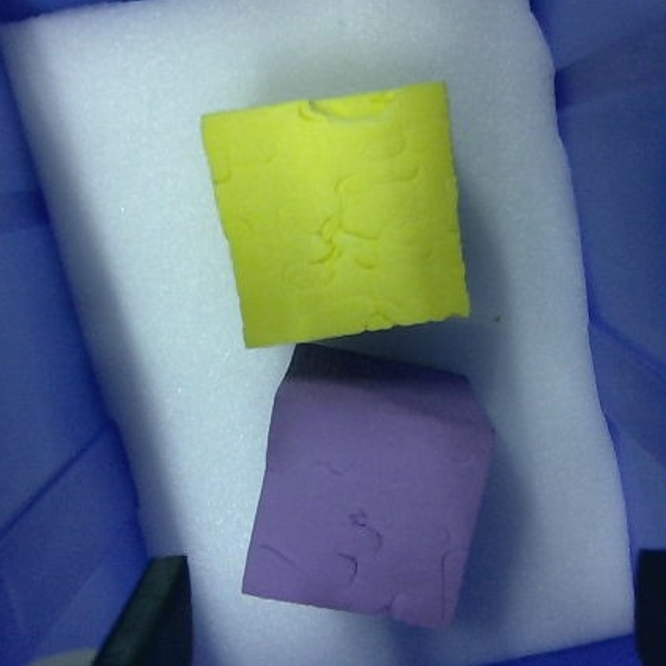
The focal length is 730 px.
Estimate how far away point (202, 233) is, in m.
0.244
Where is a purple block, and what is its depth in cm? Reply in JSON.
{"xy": [369, 504], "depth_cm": 19.7}
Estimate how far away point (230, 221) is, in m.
0.183
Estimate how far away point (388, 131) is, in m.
0.178
